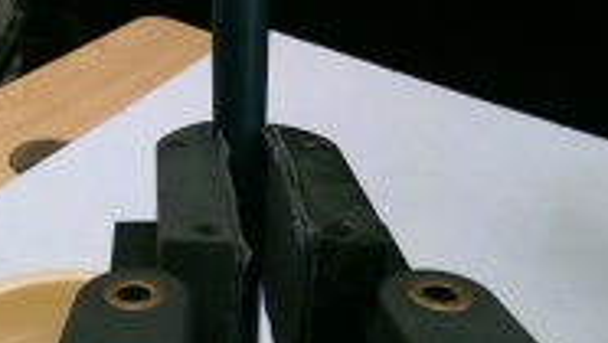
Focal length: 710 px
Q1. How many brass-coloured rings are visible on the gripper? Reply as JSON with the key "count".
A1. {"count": 2}

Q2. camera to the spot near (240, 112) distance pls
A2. 10.0 centimeters.

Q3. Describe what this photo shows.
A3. A dark gripper reaches in from the bottom of the view, with a dark blue, rod-like object upright between its jaws. Behind it are a white surface and a piece of light wood with a round hole, and part of a cream-coloured rounded item shows at the lower left. The background at the top is mostly black.

